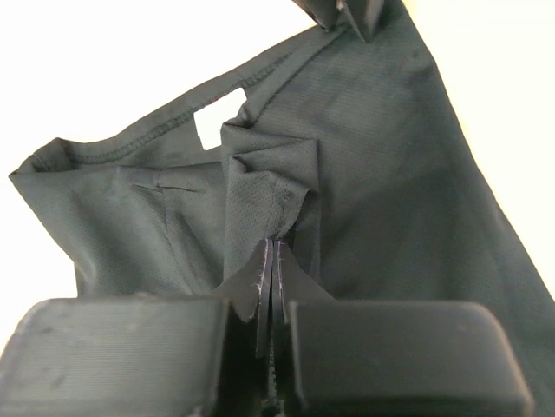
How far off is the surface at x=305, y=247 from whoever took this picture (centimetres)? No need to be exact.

15

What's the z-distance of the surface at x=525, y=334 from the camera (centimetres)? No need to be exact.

14

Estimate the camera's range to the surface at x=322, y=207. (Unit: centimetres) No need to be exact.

16

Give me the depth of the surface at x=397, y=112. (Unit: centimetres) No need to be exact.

16

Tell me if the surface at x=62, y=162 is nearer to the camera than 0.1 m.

No.

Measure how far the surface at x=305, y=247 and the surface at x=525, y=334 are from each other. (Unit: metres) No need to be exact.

0.10

